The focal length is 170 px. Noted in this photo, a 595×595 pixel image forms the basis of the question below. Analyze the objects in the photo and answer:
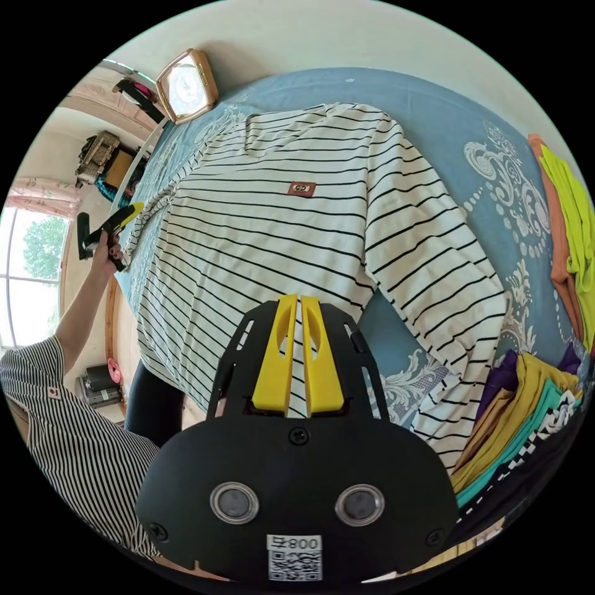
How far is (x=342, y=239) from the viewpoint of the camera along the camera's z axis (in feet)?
0.811

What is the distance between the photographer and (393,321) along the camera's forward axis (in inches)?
9.10

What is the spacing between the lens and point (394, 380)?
0.740 feet

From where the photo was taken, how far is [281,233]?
0.289 metres

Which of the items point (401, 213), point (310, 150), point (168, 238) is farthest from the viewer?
point (168, 238)

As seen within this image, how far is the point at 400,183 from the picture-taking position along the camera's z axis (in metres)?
0.213

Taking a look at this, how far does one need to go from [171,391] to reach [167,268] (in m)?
0.408

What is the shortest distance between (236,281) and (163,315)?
29.5 centimetres

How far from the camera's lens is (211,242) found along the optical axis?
1.148 ft

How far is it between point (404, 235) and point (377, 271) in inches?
2.71

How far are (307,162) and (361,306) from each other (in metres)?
0.293

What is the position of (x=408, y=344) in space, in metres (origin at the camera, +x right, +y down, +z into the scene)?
(0.159, 0.061, 0.221)

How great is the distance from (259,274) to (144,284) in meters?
0.487

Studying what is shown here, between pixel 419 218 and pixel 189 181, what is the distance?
2.023ft

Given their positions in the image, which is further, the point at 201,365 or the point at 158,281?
the point at 158,281

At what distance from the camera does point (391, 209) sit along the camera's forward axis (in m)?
0.206

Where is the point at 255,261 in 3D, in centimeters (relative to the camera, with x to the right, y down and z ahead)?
(-8.2, -7.6, 30.7)

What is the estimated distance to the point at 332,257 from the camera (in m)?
0.253

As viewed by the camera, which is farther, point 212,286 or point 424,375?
point 212,286

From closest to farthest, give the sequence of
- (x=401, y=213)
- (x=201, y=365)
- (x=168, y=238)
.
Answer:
1. (x=401, y=213)
2. (x=201, y=365)
3. (x=168, y=238)

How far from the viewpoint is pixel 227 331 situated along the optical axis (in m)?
0.325

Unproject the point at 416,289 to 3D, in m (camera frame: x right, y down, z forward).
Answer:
(0.159, -0.018, 0.207)

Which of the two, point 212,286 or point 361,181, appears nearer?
point 361,181
